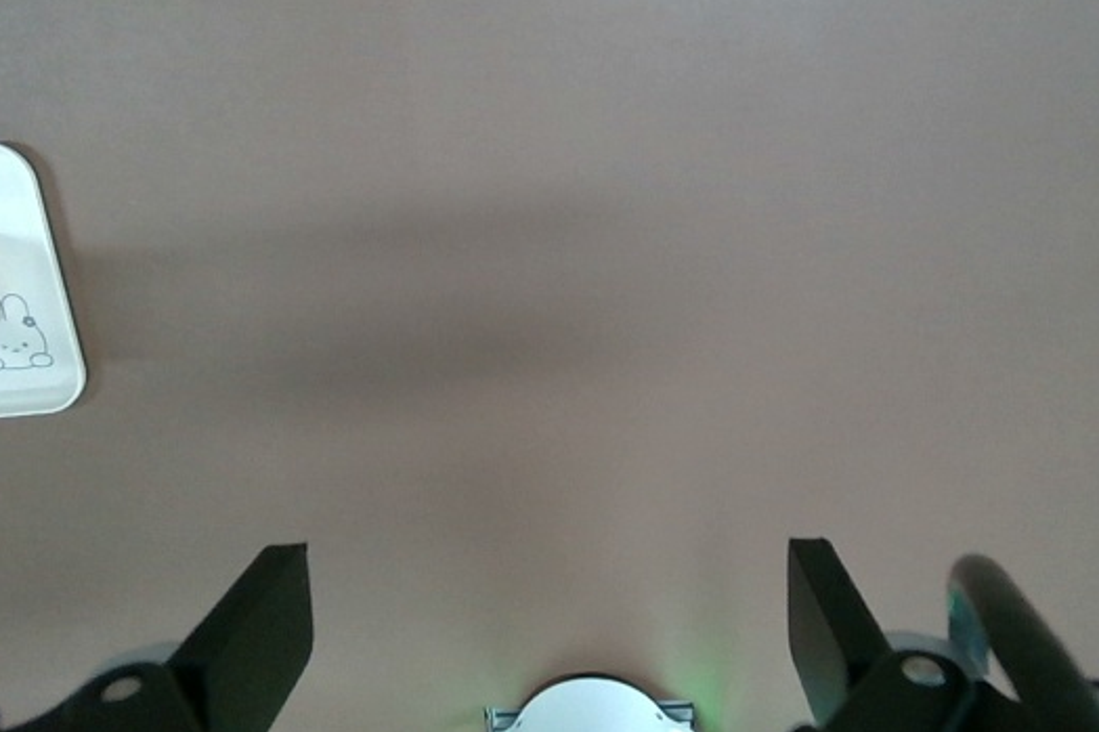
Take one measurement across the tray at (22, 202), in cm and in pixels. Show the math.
Physical span: about 22.2 cm
Edge pixels: (6, 147), (6, 416)
Apparent span = 416 - 147 = 269 px
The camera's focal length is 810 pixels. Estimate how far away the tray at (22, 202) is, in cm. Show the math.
Distance = focal length * physical span / apparent span = 810 * 22.2 / 269 = 66.8 cm
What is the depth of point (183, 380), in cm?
65.6
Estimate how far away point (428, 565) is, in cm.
69.2
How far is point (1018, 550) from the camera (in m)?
0.679
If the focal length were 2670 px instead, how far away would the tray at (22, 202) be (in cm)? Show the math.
Distance = focal length * physical span / apparent span = 2670 * 22.2 / 269 = 220.3 cm
